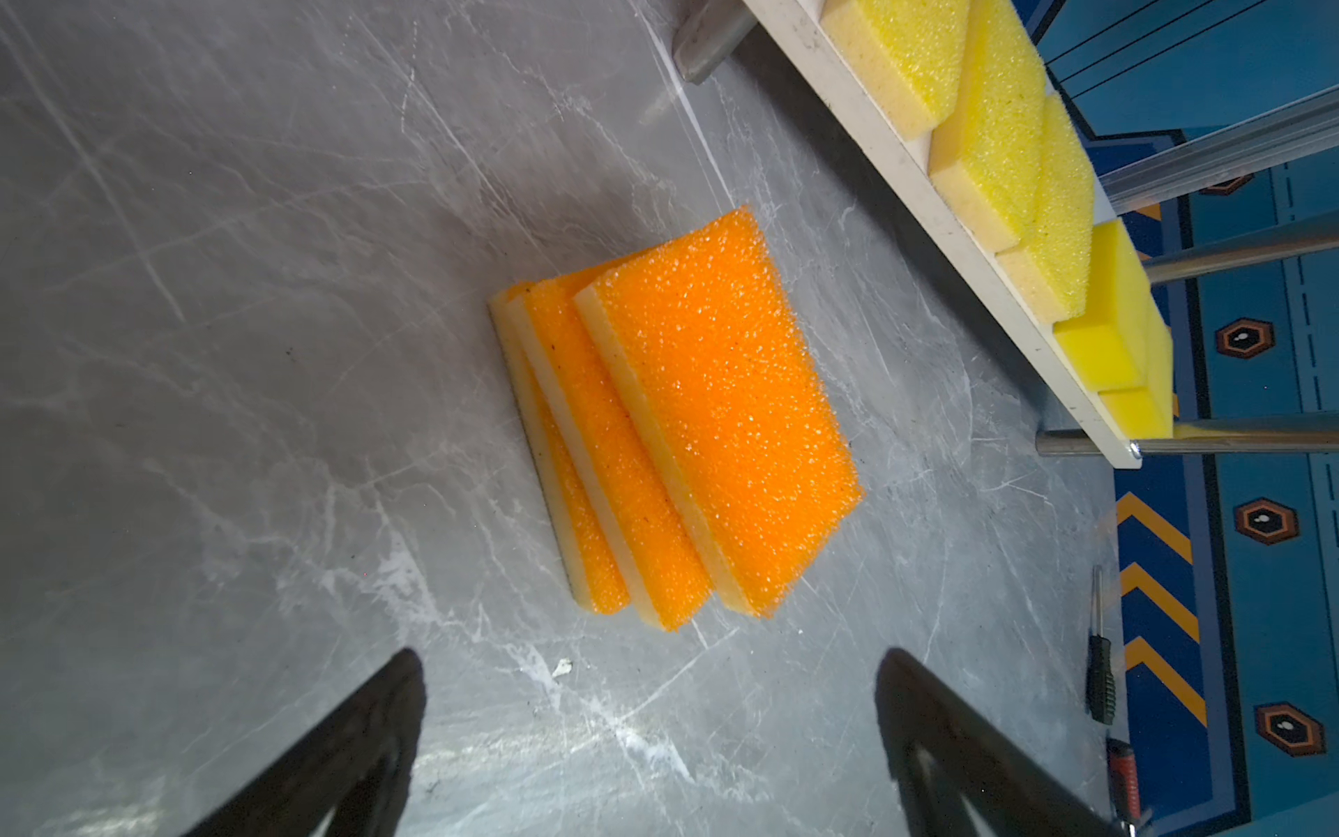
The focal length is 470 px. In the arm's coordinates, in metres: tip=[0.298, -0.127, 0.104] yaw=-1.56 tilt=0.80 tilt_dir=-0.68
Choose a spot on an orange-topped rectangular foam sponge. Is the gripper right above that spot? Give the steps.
Orange-topped rectangular foam sponge: at (690, 318)
Where the gripper would land: (505, 589)
Gap right in the image: about 0.035 m
Gap up in the image: about 0.084 m
Image right, in the arm's axes = (cos(yaw), sin(yaw)) = (cos(-1.56), sin(-1.56)) = (0.011, -1.000)
Image up, in the arm's axes = (-sin(yaw), cos(yaw)) = (1.000, 0.011)
Move = gap right * image right + gap up * image up = 0.035 * (0.011, -1.000) + 0.084 * (1.000, 0.011) = (0.084, -0.034) m
Goal = tip + move = (0.298, -0.127) + (0.084, -0.034) = (0.382, -0.161) m
Distance to move = sqrt(0.084^2 + (-0.034)^2) = 0.091 m
Lined up (within 0.02 m)? 0.091 >= 0.02, so no
